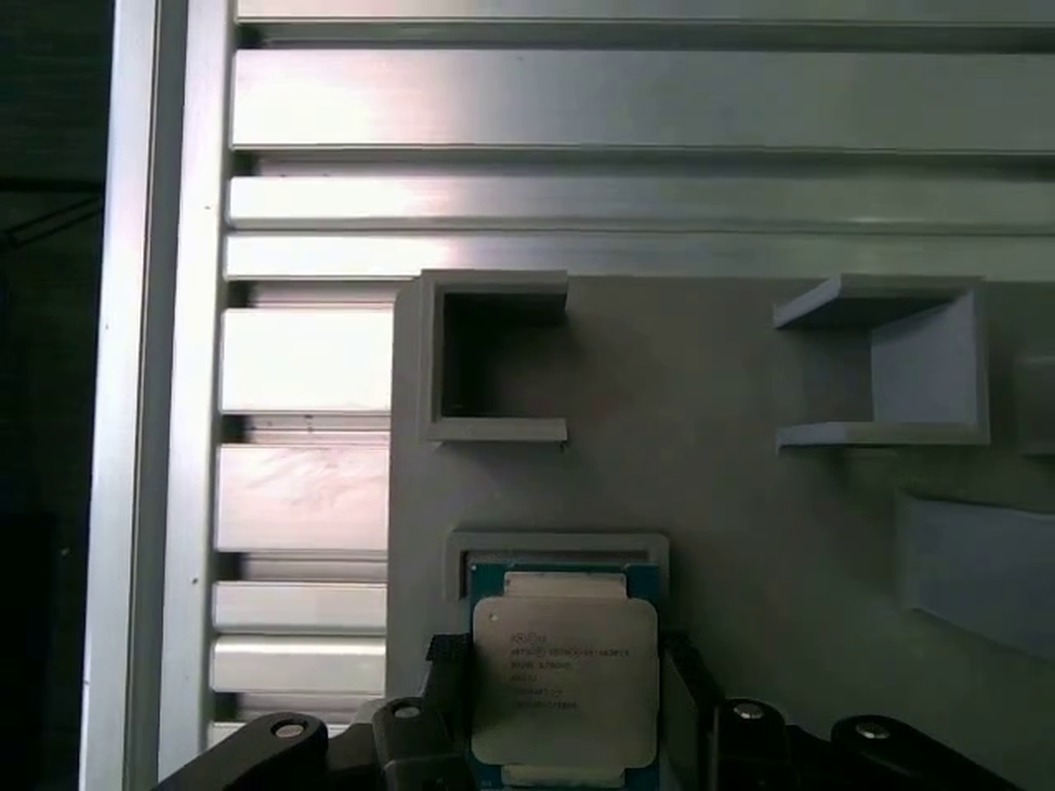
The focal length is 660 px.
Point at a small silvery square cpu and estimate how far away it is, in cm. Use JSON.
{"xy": [564, 679], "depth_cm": 14.8}
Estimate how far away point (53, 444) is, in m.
1.043
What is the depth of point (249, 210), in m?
0.195
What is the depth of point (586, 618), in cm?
15.0
